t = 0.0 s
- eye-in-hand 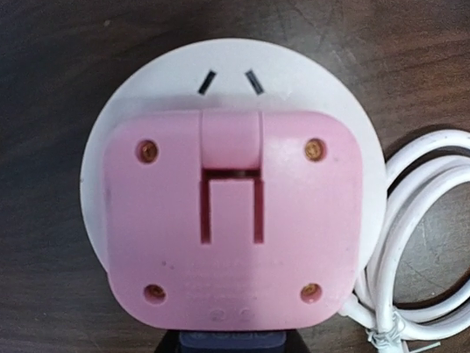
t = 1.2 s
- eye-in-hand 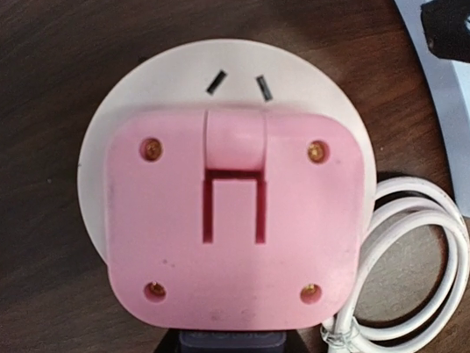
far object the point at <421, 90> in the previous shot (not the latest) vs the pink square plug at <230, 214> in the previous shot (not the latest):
the point at <421, 90> in the previous shot (not the latest)
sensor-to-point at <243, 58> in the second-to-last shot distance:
0.079m
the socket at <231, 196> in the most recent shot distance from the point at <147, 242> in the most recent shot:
0.023m
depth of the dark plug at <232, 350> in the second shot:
0.069m
